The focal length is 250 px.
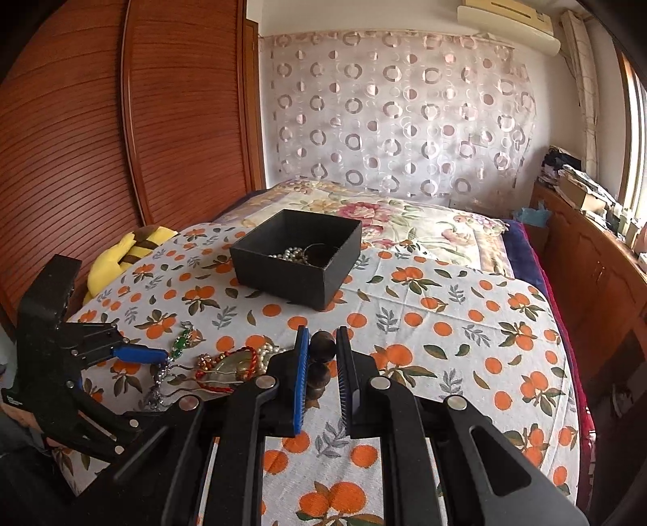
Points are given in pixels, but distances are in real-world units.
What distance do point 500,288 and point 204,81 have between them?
51.77 inches

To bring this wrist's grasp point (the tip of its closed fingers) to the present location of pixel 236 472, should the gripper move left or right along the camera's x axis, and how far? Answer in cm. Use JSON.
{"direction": "left", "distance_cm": 2.1}

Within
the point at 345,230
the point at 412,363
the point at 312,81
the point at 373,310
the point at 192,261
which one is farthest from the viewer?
the point at 312,81

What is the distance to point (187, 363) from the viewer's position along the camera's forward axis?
0.212 metres

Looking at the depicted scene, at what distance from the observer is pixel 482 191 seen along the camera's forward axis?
1.642 metres

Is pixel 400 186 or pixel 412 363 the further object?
pixel 400 186

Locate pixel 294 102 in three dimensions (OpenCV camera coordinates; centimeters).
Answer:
(-24.7, -150.2, 182.3)

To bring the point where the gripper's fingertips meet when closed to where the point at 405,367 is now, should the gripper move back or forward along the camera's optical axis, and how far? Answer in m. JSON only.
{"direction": "forward", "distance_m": 0.078}

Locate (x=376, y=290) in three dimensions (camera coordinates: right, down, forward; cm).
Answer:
(6.6, 2.1, 29.7)

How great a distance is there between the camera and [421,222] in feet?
3.555

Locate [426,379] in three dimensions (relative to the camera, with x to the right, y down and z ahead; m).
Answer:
(0.093, 0.095, 0.194)

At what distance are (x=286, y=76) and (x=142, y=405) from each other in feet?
7.911

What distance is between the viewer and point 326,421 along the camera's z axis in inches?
6.70

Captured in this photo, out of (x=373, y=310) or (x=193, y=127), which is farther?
(x=193, y=127)

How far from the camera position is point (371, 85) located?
5.047ft

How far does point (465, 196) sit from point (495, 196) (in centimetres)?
27.0

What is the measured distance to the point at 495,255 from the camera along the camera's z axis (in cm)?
86.1

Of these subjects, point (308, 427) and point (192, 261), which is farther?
point (192, 261)

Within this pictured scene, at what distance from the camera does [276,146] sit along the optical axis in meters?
2.122

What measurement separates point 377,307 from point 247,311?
5.78 inches

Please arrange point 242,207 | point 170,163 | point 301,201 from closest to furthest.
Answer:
point 170,163 → point 242,207 → point 301,201

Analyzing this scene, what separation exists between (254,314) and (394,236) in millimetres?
828

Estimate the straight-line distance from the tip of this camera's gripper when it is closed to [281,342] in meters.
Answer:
0.120

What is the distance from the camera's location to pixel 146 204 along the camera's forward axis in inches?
30.06

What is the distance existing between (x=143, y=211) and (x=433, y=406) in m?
1.041

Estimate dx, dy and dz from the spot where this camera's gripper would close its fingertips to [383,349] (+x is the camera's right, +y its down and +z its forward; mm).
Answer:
(57, 37, 96)

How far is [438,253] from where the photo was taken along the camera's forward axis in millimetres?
865
